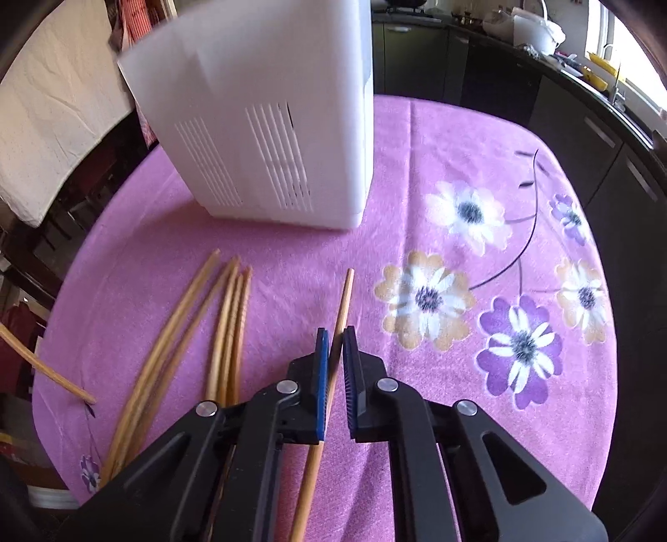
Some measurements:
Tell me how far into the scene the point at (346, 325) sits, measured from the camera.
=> From where the picture was taken, the point at (346, 325) is about 14.4 cm away.
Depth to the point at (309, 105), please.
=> From where the picture was taken, the point at (309, 105) is about 9.4 cm away.
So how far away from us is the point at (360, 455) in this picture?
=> The camera sees the point at (360, 455) at a depth of 10.7 cm.
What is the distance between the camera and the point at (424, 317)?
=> The depth of the point at (424, 317) is 14.1 cm.
